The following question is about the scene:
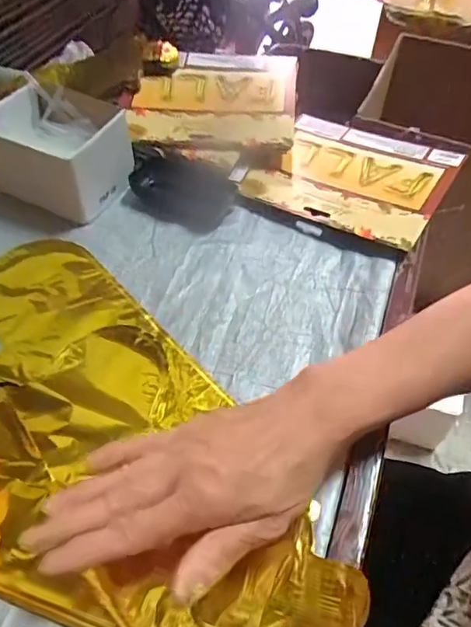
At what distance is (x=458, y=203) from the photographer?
0.93 metres

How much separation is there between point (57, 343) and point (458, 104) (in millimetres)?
1306

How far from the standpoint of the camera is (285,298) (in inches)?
17.40

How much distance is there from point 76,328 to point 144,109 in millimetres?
276

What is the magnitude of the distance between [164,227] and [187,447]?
0.26 metres

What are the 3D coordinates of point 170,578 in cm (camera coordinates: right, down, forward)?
(-4.0, 16.3, 30.7)

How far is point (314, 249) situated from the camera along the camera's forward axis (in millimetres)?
477

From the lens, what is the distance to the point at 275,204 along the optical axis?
501 millimetres

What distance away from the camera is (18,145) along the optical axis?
45.0 centimetres

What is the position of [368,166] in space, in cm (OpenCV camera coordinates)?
(14.0, -15.5, 52.9)

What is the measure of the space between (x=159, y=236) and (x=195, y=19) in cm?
84.2

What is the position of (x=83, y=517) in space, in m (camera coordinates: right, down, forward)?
(-0.087, 0.118, 0.288)

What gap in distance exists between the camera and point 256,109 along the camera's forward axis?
1.795ft

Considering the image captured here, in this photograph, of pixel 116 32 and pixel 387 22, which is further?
pixel 387 22

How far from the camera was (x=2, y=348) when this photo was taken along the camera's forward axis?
41.2 centimetres

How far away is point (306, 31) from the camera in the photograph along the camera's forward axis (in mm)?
1904

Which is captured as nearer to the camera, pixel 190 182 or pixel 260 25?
pixel 190 182

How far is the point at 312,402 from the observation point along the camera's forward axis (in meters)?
0.30

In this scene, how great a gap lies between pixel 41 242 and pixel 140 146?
0.475 feet

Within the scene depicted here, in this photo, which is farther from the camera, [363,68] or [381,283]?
[363,68]

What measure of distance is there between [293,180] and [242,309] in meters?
0.17

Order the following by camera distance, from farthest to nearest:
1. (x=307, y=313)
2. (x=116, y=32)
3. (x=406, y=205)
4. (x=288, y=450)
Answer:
(x=116, y=32)
(x=406, y=205)
(x=307, y=313)
(x=288, y=450)

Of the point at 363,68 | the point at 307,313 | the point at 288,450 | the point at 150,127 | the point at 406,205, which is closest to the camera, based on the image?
the point at 288,450
